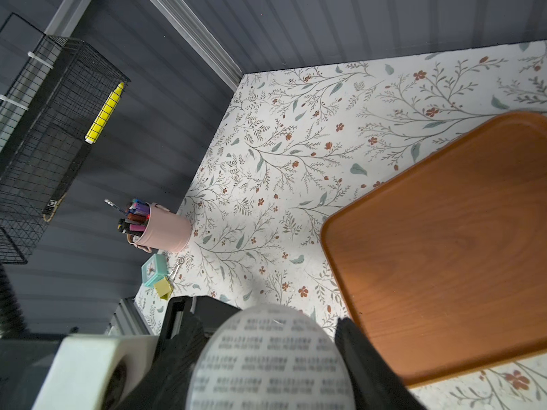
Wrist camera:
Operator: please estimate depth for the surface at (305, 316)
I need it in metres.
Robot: 0.074 m
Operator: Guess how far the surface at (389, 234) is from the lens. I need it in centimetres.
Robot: 32.8 cm
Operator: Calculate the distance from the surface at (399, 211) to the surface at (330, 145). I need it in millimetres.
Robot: 176 mm
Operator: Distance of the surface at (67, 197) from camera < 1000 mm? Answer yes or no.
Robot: yes
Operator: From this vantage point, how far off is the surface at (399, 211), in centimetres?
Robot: 33.1 cm
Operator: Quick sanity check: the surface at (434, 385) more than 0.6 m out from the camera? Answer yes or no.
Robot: no
